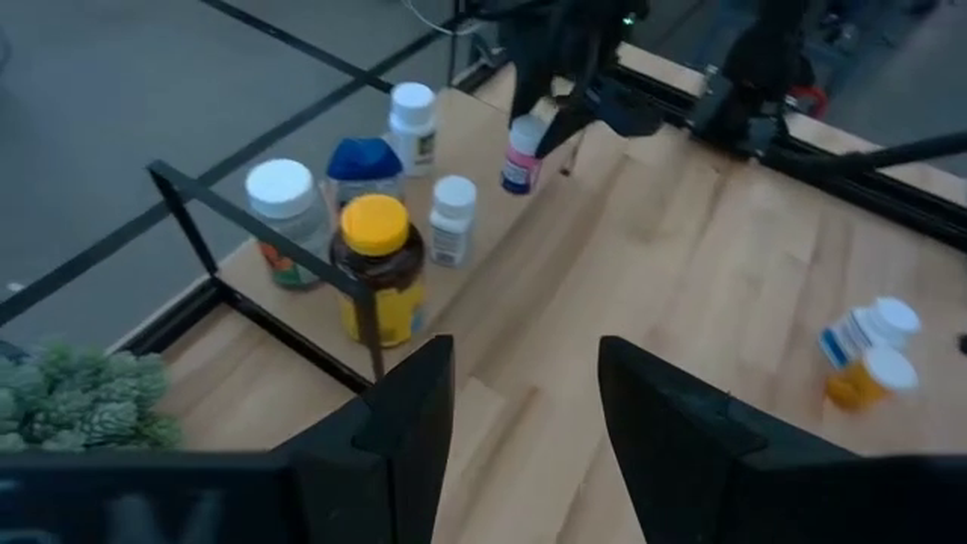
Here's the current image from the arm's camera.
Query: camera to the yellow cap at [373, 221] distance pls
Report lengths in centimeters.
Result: Maybe 34 cm.
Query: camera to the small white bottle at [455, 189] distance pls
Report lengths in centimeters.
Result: Maybe 45 cm.
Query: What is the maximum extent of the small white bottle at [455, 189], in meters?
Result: 0.09 m, roughly.
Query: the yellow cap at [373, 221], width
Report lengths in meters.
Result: 0.05 m
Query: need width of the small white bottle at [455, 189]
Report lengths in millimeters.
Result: My estimate is 39 mm.
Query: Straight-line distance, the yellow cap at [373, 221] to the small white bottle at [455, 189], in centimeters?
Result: Roughly 12 cm.
